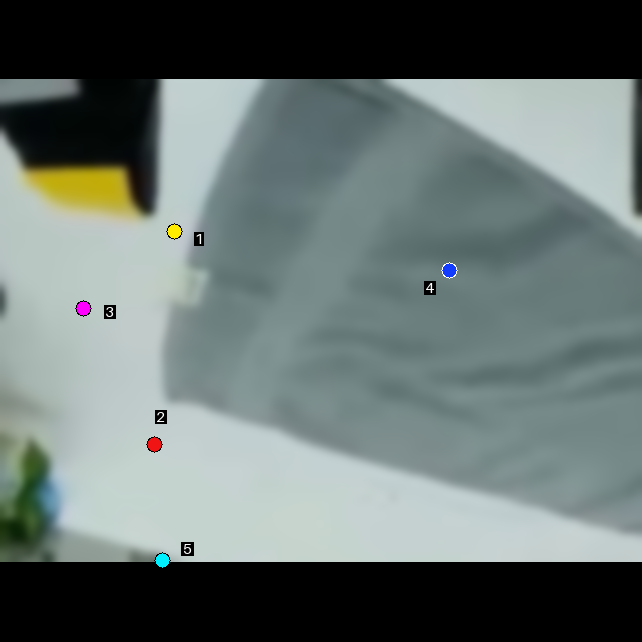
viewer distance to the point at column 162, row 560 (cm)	237
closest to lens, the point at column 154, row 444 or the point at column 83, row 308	point at column 83, row 308
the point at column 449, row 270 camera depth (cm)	31
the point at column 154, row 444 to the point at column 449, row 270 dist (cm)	40
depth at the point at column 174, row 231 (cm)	31
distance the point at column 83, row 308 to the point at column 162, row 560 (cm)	240
